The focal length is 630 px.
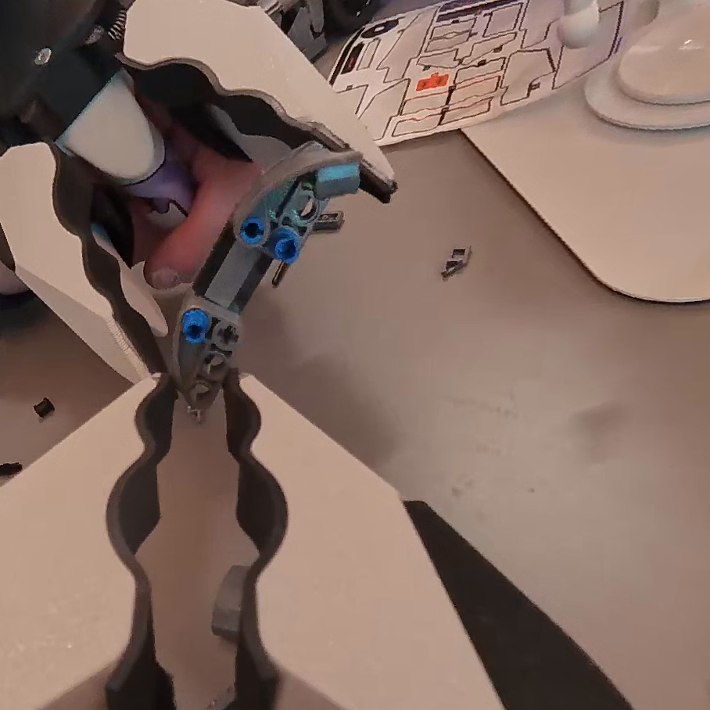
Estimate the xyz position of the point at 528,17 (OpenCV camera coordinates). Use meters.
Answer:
(0.081, -0.175, 0.400)

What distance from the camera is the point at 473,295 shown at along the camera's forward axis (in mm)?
277

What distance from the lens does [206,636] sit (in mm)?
199

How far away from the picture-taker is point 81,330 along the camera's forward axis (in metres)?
0.159

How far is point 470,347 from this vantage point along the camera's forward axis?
25.8 cm

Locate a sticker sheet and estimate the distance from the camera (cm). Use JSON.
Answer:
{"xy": [495, 45], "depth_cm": 39.2}

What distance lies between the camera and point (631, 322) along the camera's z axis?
0.815ft

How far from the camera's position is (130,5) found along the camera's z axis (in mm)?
189

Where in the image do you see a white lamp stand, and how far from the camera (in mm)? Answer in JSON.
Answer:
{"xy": [698, 69], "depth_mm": 311}

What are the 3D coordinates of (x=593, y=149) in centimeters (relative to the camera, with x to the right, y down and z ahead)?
(9.0, -8.0, 31.0)

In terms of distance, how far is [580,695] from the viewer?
7.1 cm

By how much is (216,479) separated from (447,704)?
0.622ft

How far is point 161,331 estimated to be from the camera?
0.206m
